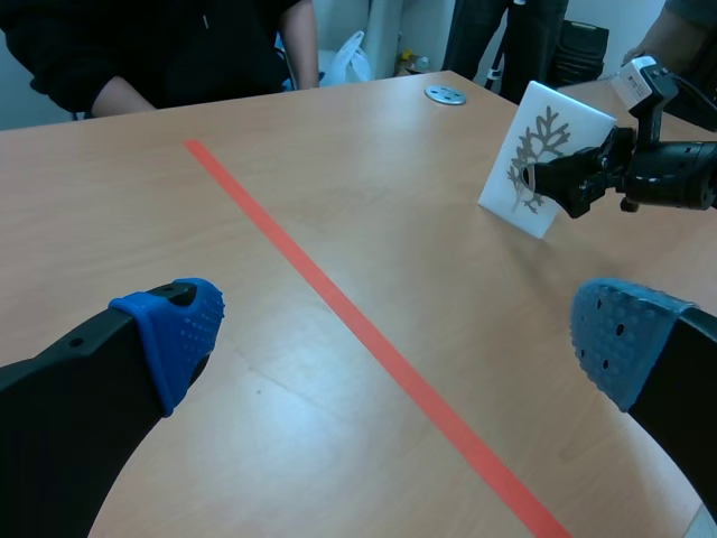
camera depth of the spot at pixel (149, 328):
84 mm
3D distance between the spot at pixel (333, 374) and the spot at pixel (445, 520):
123 mm
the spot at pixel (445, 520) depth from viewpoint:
269 mm
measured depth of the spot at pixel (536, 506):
284 mm
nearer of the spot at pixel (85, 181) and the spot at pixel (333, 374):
The spot at pixel (333, 374)
